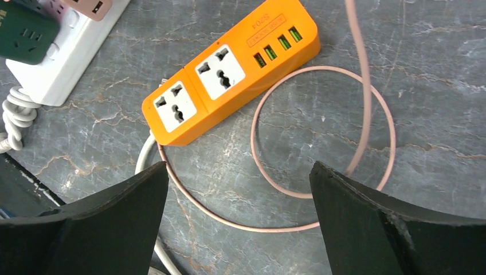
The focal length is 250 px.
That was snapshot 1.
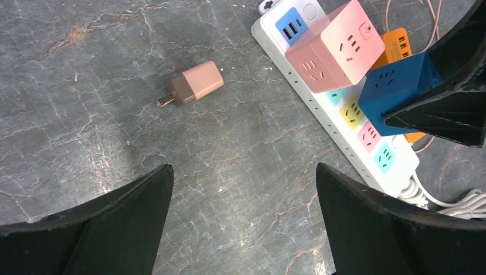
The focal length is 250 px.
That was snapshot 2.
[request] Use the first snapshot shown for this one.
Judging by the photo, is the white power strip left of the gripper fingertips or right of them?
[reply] left
